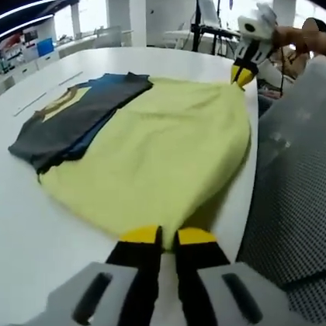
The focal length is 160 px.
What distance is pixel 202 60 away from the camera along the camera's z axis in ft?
1.723

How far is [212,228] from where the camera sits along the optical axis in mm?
145

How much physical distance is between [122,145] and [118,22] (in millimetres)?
4465

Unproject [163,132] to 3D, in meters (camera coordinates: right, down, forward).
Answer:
(0.000, -0.041, 0.221)

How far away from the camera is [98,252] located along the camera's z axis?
0.130 m

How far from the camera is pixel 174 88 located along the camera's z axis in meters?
0.321

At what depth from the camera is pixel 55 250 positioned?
0.413 feet

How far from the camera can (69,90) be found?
34.6 cm

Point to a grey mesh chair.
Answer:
(322, 199)

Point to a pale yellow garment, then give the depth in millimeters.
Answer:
(159,149), 198 millimeters

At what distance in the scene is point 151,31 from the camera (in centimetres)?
366.4

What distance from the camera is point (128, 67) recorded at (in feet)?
1.527

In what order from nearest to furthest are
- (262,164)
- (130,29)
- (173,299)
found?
(173,299) < (262,164) < (130,29)

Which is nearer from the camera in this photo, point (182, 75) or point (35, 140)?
point (35, 140)

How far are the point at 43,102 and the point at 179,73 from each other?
393mm

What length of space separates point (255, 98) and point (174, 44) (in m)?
2.938

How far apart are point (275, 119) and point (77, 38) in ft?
17.212

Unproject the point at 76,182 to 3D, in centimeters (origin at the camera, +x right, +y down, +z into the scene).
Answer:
(-10.0, 2.3, 17.0)

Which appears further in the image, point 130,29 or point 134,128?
point 130,29
